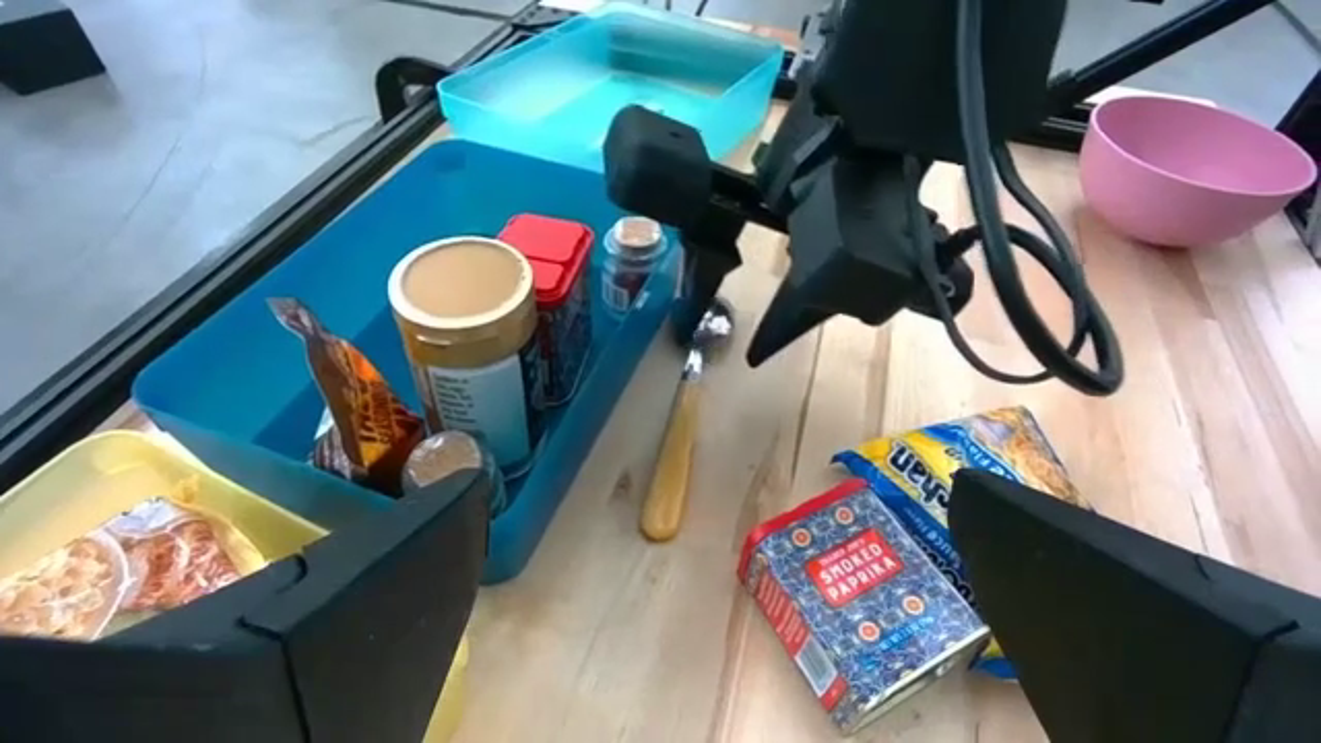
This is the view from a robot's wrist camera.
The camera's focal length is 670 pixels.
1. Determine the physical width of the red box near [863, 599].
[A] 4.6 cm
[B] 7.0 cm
B
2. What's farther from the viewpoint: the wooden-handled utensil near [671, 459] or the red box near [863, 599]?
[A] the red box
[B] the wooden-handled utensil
B
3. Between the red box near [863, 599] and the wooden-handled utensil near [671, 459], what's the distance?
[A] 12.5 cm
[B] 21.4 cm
A
